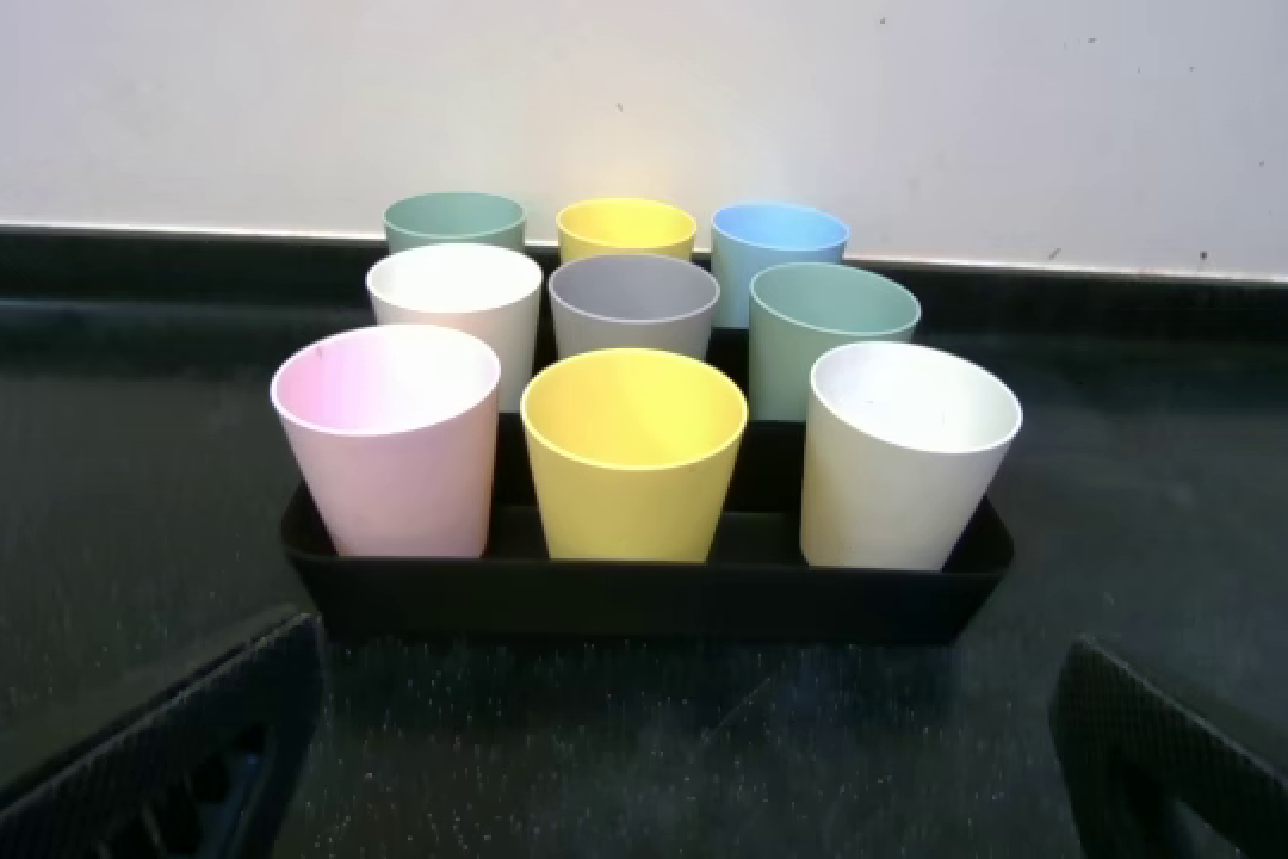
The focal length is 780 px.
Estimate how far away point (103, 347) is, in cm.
44.4
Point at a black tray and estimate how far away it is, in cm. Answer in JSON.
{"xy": [750, 595], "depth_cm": 26.5}
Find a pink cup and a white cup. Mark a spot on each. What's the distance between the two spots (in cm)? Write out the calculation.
Pink cup: pixel (385, 392), depth ~ 28.3 cm
White cup: pixel (914, 416), depth ~ 29.7 cm
Difference across the image ~ 19.9 cm
Depth difference = 29.7 - 28.3 = 1.4 cm
Distance = sqrt(difference across the image**2 + depth difference**2) = sqrt(19.9**2 + 1.4**2) = 19.9 cm
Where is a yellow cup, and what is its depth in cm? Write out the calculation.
Pixel: (633, 413)
Edge pixels: (633, 349), (633, 559)
Apparent size = 559 - 349 = 210 px
True size ~ 7.7 cm
Distance = focal length * true size / apparent size = 780 * 7.7 / 210 = 28.6 cm
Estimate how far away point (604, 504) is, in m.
0.24
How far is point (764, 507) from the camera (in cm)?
34.1
